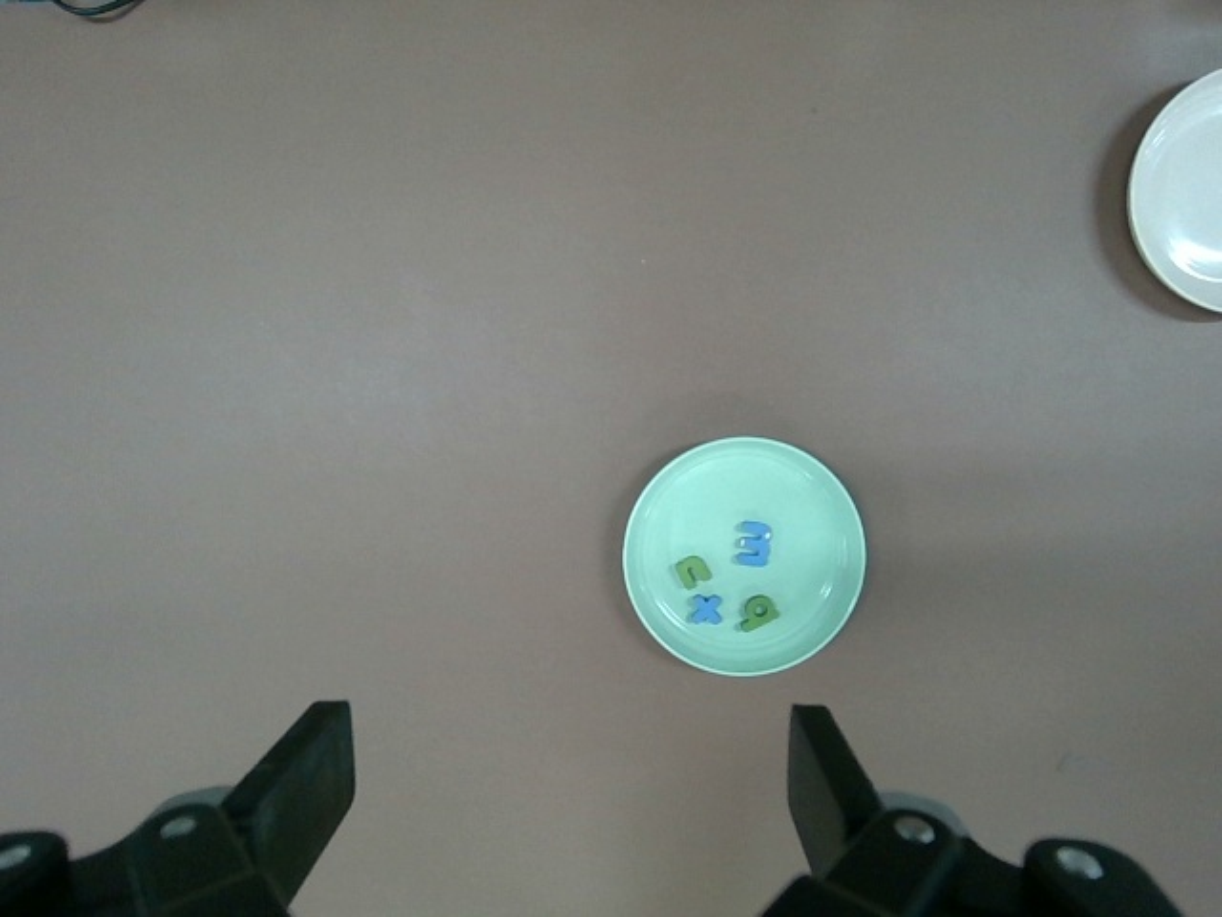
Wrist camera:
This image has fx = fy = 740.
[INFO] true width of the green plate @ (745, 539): 20cm
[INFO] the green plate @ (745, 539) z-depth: 63cm
